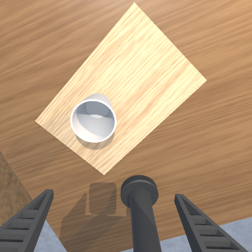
d(the cup at (x=93, y=119), the spot at (x=4, y=33)) - 23.5 cm
camera range to the cup at (x=93, y=119) - 44.9 cm
depth at the spot at (x=4, y=33) - 39.3 cm
more distant of the spot at (x=196, y=10) / the spot at (x=197, y=148) - the spot at (x=197, y=148)
